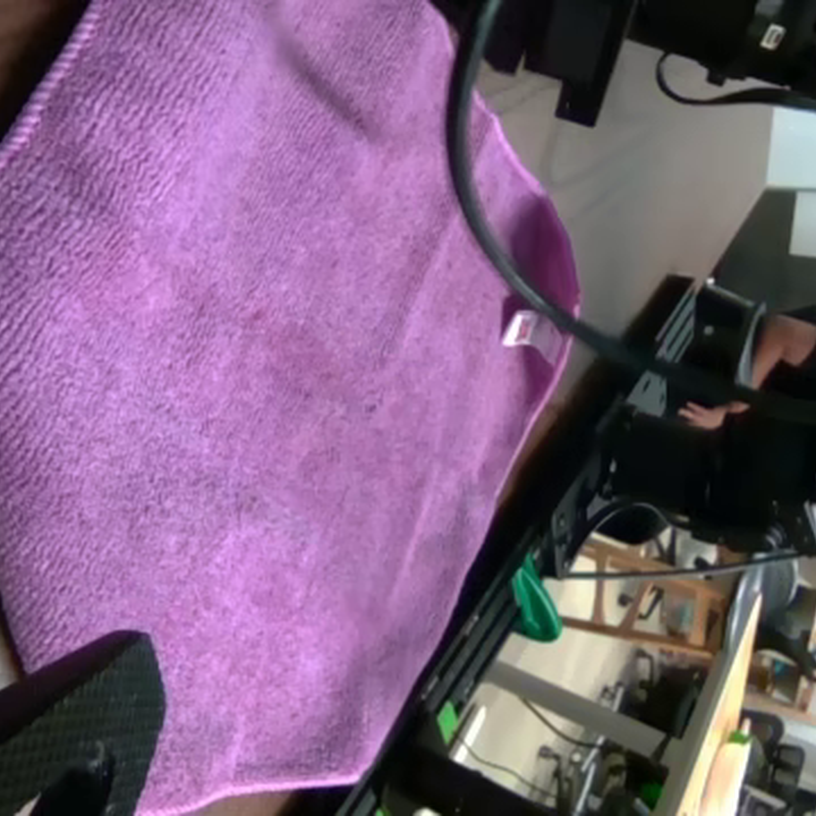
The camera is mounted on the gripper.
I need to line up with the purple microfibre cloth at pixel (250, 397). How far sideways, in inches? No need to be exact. Left: 3 in
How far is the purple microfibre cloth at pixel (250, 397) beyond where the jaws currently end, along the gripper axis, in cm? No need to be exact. 15 cm
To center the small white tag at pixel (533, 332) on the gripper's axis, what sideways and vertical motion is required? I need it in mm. Right: 24 mm / down: 70 mm
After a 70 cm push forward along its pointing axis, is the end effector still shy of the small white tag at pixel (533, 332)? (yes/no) No
